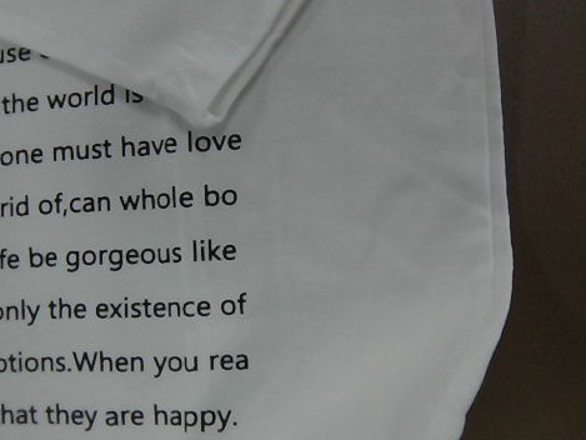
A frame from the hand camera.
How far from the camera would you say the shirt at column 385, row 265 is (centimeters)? 22.2 cm
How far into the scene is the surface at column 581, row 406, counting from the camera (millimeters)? 209 mm
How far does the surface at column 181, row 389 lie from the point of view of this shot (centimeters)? 23.1 cm
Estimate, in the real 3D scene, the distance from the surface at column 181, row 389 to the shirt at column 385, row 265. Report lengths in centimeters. 9.6 cm
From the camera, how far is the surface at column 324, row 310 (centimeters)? 22.4 cm
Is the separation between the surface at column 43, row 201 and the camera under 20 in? Yes
